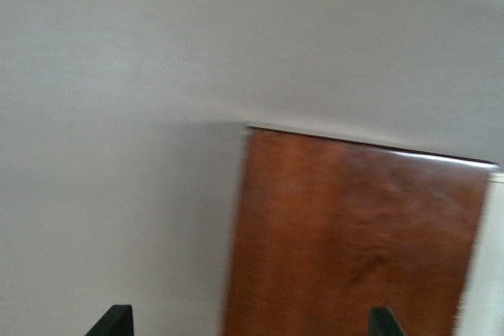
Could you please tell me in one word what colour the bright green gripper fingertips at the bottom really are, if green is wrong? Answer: Black
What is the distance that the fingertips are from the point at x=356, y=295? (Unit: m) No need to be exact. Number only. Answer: 0.29
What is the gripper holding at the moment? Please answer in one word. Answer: Nothing
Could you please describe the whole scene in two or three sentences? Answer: A flat, glossy reddish-brown panel that looks like wood stands out against a plain, pale grey surface. A strip of something whitish is visible at the right edge, and two dark gripper tips poke in at the bottom. The picture is somewhat blurry.
